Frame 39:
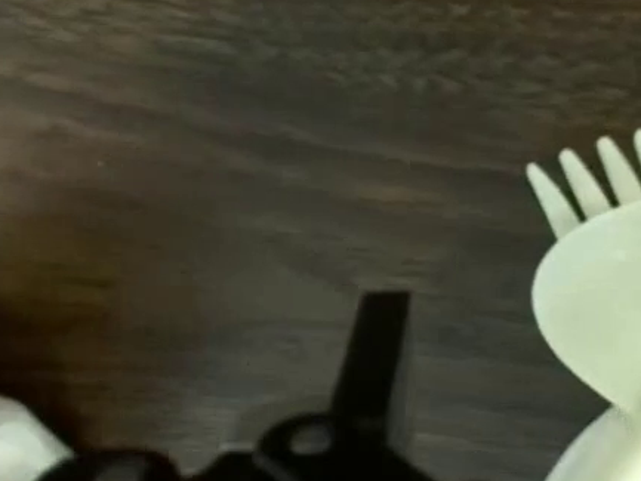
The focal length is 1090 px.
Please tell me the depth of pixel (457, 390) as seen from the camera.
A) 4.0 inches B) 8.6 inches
B)
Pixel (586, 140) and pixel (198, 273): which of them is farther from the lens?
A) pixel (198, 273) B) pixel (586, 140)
A)
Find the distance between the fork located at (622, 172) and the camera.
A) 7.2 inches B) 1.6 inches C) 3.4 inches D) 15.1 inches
A)
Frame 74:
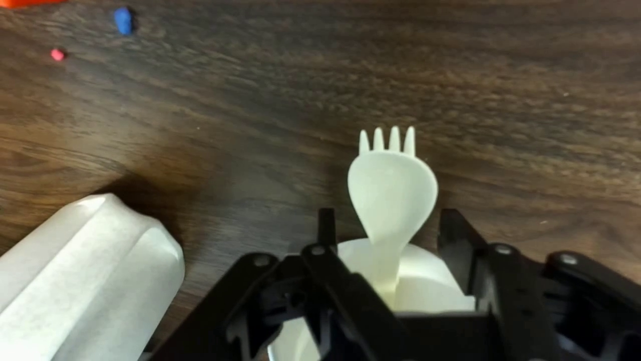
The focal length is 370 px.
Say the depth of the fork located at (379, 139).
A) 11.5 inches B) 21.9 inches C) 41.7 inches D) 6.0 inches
D)
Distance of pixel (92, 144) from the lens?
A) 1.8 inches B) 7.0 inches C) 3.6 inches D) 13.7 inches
B)
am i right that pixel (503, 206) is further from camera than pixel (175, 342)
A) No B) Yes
B)
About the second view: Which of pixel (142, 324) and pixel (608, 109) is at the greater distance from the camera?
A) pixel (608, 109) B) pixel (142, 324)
B)
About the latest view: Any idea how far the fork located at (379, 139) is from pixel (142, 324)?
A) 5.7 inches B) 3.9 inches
A)
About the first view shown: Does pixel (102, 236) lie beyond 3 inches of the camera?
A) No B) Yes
B)
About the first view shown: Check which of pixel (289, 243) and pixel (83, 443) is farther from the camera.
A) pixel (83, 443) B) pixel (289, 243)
A)
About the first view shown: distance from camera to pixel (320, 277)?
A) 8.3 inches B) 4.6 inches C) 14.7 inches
A)
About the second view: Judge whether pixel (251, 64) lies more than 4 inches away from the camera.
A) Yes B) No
A)
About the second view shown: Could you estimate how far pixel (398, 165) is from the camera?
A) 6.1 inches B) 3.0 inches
A)
